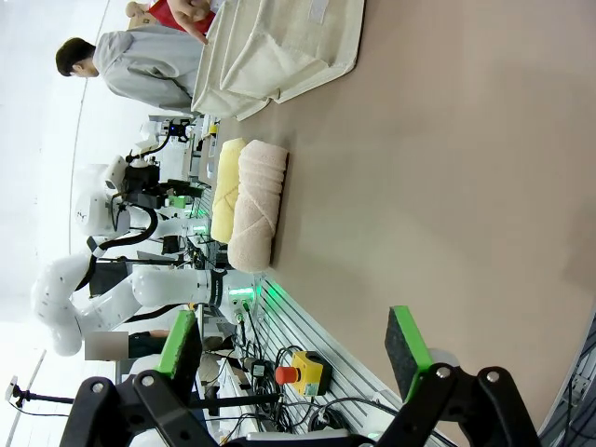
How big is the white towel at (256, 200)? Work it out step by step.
Actual size: about 21.1 cm
Edge pixels: (246, 271), (265, 144)
Apparent size = sqrt((265 - 246)^2 + (271 - 144)^2) = 128 px
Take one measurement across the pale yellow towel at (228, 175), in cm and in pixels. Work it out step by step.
Actual size: about 21.4 cm
Edge pixels: (218, 240), (234, 140)
Apparent size = sqrt((234 - 218)^2 + (240 - 140)^2) = 101 px
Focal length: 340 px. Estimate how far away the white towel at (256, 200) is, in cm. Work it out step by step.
Depth = focal length * actual size / apparent size = 340 * 21.1 / 128 = 56.0 cm
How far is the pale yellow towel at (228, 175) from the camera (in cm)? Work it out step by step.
Depth = focal length * actual size / apparent size = 340 * 21.4 / 101 = 72.0 cm
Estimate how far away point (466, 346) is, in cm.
22.0
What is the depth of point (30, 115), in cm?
388.7
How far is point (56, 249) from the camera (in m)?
4.321
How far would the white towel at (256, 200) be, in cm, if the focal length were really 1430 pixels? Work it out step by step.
Depth = focal length * actual size / apparent size = 1430 * 21.1 / 128 = 235.7 cm
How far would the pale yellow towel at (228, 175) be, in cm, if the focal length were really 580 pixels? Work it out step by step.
Depth = focal length * actual size / apparent size = 580 * 21.4 / 101 = 122.9 cm
